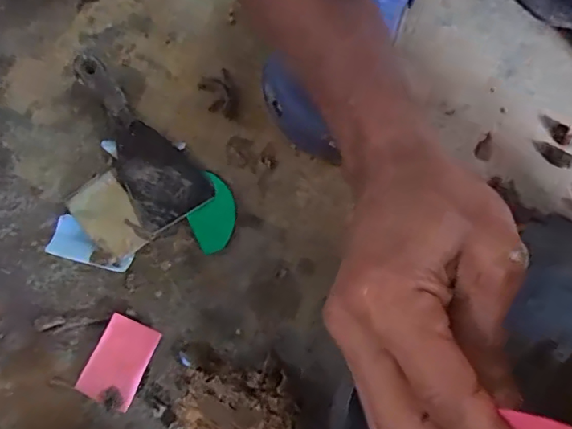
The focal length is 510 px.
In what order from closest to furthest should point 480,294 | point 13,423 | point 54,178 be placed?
point 480,294 < point 13,423 < point 54,178

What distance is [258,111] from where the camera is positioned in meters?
0.502

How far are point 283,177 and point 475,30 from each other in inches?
10.73

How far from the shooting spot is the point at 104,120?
48.5cm

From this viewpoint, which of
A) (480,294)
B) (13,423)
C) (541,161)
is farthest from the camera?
(541,161)

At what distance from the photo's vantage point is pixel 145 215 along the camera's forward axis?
1.500 ft

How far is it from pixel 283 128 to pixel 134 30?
18.8 cm

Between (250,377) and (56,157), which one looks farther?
(56,157)

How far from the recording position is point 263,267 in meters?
0.465

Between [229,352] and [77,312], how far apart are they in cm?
13.7

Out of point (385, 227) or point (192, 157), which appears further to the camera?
point (192, 157)

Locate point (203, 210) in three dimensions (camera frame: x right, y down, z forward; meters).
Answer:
(-0.077, -0.004, 0.468)

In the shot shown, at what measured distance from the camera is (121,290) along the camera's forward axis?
0.440m

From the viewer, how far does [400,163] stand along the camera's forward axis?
0.248 metres

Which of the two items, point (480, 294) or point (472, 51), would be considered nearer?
point (480, 294)

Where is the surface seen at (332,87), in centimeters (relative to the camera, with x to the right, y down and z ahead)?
(2.4, -6.8, 28.5)

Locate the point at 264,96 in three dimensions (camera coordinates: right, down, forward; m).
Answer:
(-0.022, -0.113, 0.499)

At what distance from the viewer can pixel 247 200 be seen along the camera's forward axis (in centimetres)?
48.1

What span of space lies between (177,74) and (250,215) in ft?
0.532

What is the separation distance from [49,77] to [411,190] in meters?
0.403

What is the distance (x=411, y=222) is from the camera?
0.219 m

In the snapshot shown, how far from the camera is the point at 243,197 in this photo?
1.576ft

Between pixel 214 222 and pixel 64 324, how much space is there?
0.159 m
